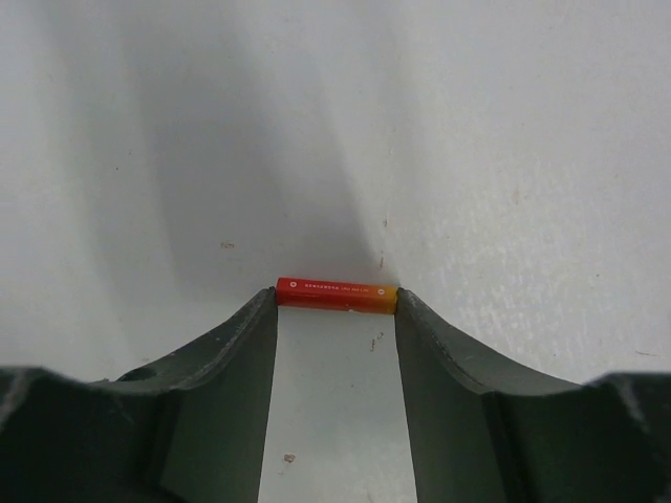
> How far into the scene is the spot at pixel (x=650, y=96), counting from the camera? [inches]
Roughly 5.6 inches.
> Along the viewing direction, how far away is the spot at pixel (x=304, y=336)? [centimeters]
Somewhere near 15.4 centimeters.
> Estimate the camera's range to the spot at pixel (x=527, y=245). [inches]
5.9 inches from the camera.
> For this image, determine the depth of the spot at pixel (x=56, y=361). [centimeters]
Maybe 15.7 centimeters.
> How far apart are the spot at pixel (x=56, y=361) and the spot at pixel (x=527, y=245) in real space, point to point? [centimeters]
Close to 18.4 centimeters.
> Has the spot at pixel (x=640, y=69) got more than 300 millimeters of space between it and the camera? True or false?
False
